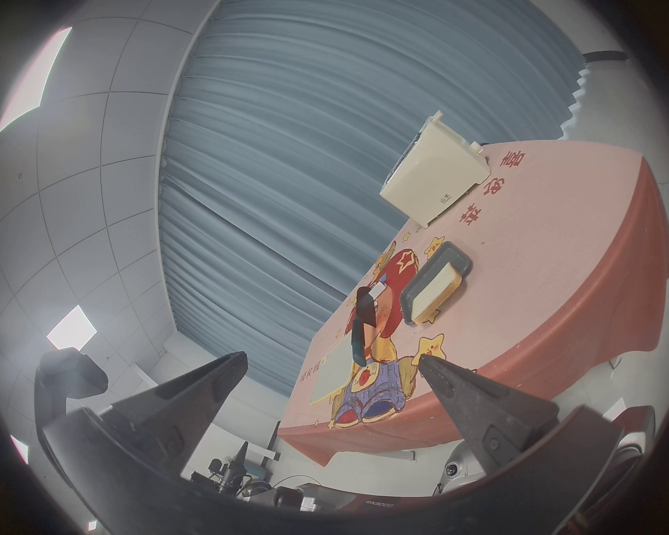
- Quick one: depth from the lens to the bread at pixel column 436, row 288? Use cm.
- Approximately 25.2 centimeters.
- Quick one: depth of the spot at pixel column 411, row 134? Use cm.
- Approximately 81.1 centimeters.
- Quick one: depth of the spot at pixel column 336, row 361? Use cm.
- Approximately 51.7 centimeters.
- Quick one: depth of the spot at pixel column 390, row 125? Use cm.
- Approximately 80.9 centimeters.
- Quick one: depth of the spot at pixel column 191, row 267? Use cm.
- Approximately 175.4 centimeters.
